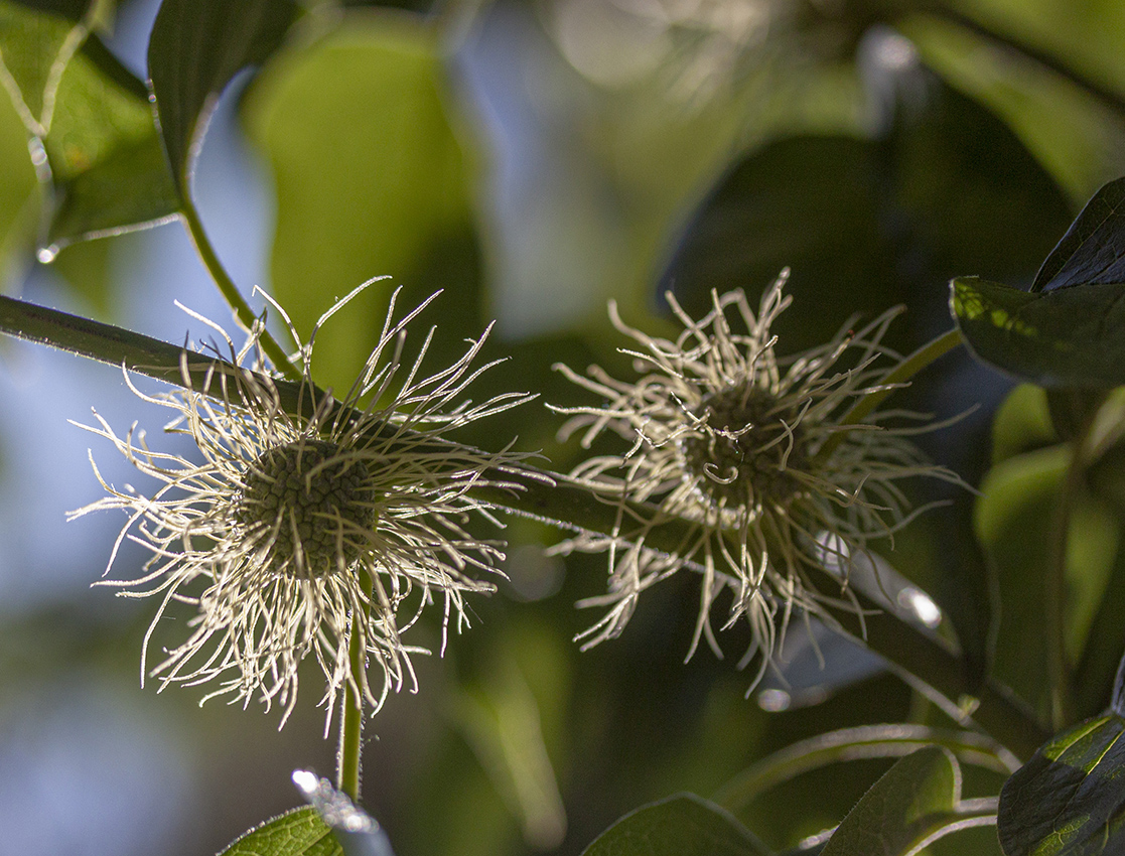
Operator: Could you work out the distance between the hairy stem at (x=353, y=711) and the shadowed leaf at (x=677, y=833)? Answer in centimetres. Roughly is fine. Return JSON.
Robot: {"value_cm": 3}
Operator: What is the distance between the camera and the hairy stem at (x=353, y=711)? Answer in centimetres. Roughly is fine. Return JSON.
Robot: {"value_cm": 12}
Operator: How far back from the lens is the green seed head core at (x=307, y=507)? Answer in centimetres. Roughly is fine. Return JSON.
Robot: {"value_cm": 12}
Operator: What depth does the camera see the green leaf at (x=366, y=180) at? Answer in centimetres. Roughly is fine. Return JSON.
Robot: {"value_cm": 17}
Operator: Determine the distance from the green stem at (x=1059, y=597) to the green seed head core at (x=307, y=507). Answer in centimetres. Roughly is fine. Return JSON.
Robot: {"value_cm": 7}
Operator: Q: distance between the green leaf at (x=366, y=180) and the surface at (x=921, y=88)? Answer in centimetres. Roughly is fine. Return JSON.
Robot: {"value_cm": 7}
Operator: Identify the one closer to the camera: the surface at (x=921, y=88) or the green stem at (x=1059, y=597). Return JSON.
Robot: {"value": "green stem at (x=1059, y=597)"}
